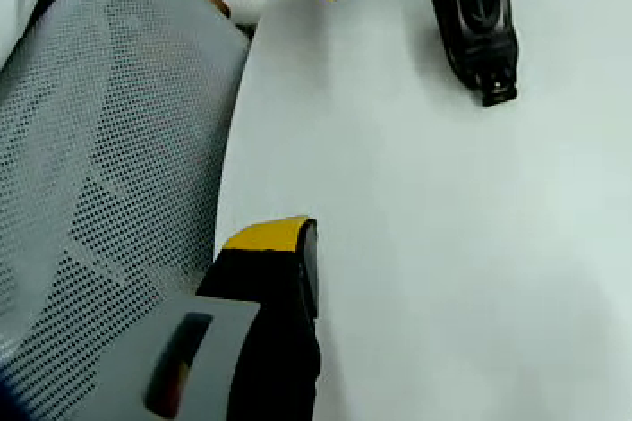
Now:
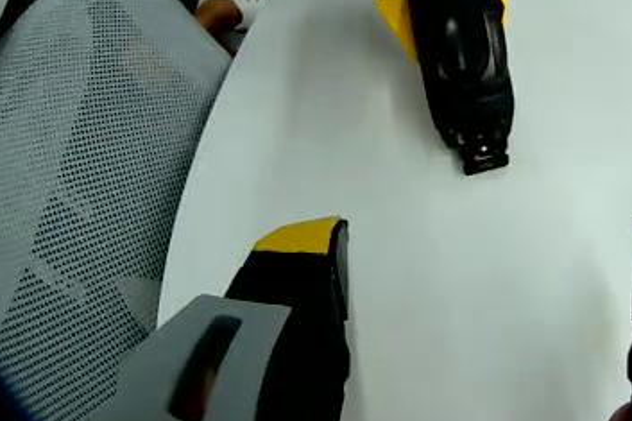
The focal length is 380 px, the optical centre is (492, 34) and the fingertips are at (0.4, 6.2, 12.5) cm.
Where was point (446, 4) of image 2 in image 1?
out of view
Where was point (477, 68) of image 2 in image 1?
[490, 21]
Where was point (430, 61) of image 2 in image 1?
[451, 21]
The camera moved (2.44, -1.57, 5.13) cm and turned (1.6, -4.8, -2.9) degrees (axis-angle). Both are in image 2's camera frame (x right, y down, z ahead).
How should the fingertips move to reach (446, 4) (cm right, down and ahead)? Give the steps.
In image 1: out of view, so can't triangulate
Estimated depth ≈ 17.7 cm
Right of the camera = (x - centre x) · depth / focal length = (446 - 492) · 17.7 / 380 = -2.1 cm
Down from the camera = (y - centre y) · depth / focal length = (4 - 34) · 17.7 / 380 = -1.4 cm
Offset = (right, down, depth) - fingertips = (-2.1, -1.4, 17.7) - (0.4, 6.2, 12.5) = (-2.5, -7.6, 5.2) cm
If I closed now, would that point be between the fingertips? no
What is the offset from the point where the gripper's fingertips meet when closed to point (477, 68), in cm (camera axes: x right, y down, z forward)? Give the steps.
In image 1: (490, 21)
Lens distortion: small
Without the rotation = (490, 21) rotated by (-1.6, 4.8, 2.9) degrees = (522, 32)
Disparity in x = 522 - 477 = 45 px
Pixels from centre = 522 - 492 = 30 px
Depth = (focal length · move right - pixels from centre · move ahead) / disparity = (380 · 2.44 - 30 · 5.13) / 45 = (927.2 - 153.9) / 45 = 773.3 / 45 = 17.2 cm
Right of the camera = (x - centre x) · depth / focal length = (477 - 492) · 17.2 / 380 = -0.7 cm
Down from the camera = (y - centre y) · depth / focal length = (68 - 34) · 17.2 / 380 = 1.5 cm
Offset = (right, down, depth) - fingertips = (-0.7, 1.5, 17.2) - (0.4, 6.2, 12.5) = (-1.1, -4.7, 4.7) cm
If I closed now, would that point be between the fingertips? no
